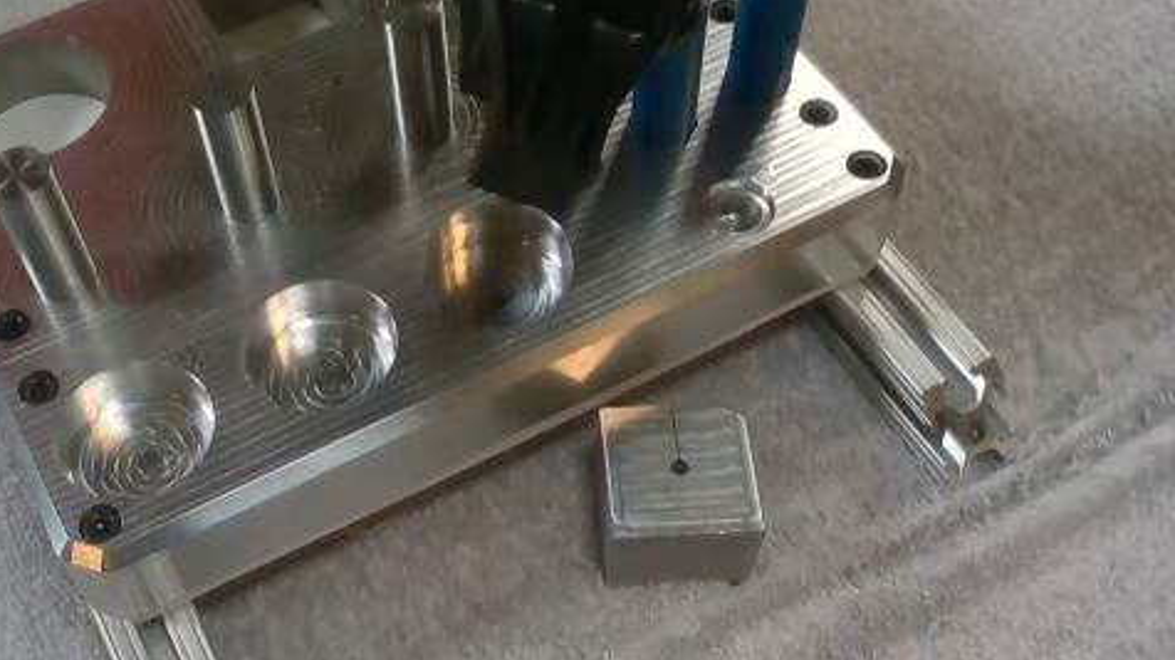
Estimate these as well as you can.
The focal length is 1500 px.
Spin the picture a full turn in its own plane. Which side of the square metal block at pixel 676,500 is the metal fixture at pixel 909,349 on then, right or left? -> right
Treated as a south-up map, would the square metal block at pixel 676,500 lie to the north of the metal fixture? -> yes
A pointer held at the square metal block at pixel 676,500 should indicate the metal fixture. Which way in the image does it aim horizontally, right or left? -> right
